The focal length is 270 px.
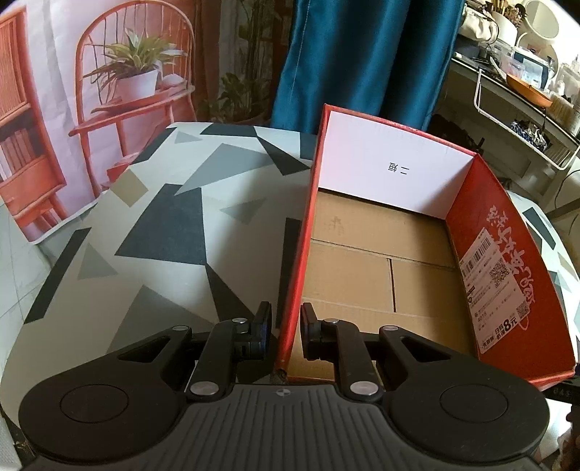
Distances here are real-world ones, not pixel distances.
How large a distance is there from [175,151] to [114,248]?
0.702 ft

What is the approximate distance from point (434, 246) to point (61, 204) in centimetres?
98.8

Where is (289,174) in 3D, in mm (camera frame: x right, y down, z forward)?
(4, -97, 382)

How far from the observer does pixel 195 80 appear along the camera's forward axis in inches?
32.58

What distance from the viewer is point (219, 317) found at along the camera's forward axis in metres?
0.223

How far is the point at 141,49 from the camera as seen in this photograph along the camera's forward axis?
0.590 metres

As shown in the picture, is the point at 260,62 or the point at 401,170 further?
the point at 260,62

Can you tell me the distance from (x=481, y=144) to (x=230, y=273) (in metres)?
1.116

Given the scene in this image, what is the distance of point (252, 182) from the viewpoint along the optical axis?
359 millimetres

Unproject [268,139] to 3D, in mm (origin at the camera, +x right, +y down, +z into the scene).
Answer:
(-32, -177, 449)

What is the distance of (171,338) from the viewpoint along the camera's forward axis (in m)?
0.082

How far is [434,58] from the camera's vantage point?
37.8 centimetres

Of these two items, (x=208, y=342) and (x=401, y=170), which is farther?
(x=401, y=170)

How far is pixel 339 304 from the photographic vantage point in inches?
9.27

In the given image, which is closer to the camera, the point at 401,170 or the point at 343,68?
the point at 401,170

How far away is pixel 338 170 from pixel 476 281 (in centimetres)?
20.6

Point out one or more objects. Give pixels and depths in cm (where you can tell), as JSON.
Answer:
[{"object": "geometric-patterned cloth", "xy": [145, 225], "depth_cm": 28.3}, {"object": "printed backdrop", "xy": [109, 73], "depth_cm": 56.1}, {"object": "white wire basket", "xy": [526, 120]}, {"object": "blue curtain", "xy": [363, 54], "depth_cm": 35.1}, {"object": "red cardboard box", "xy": [305, 232]}]

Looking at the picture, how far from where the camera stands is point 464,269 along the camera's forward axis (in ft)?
0.847
